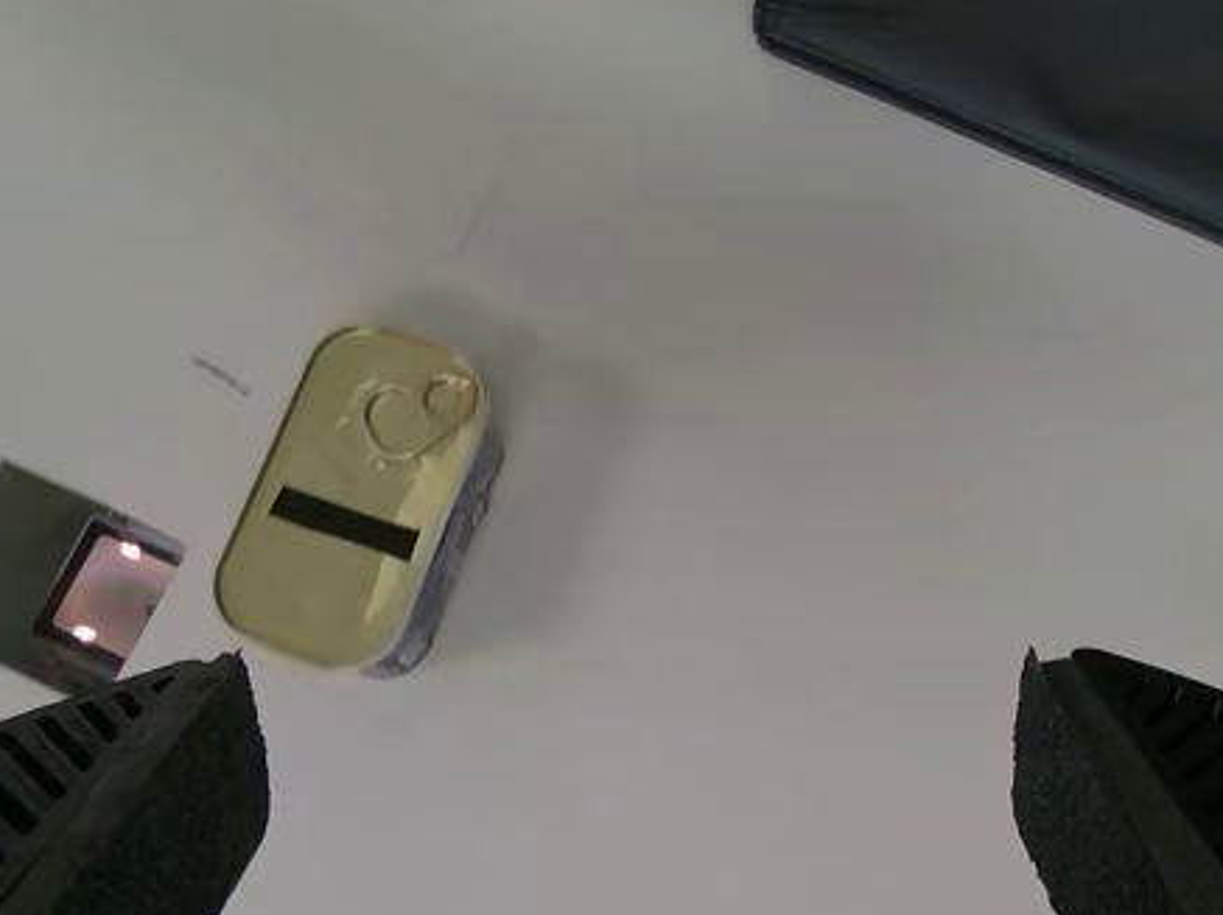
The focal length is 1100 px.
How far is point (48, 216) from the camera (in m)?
0.379
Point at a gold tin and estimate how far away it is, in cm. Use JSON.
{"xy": [370, 491], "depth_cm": 31.8}
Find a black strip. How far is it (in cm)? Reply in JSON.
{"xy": [298, 505], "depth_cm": 31.4}
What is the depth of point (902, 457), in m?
0.375
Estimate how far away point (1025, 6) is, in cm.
34.0
